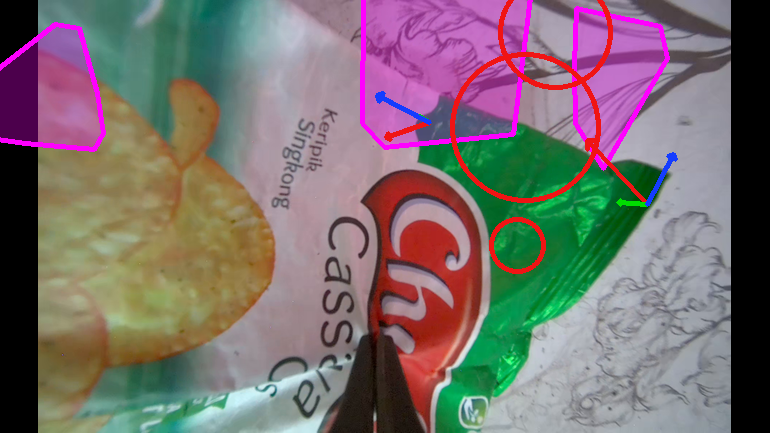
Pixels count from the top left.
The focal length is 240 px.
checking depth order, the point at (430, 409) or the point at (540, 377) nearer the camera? the point at (430, 409)
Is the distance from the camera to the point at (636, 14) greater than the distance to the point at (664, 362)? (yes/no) no
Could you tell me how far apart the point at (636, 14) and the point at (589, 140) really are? 60mm
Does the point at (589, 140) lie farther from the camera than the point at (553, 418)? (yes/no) no
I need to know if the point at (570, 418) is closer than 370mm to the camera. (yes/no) yes
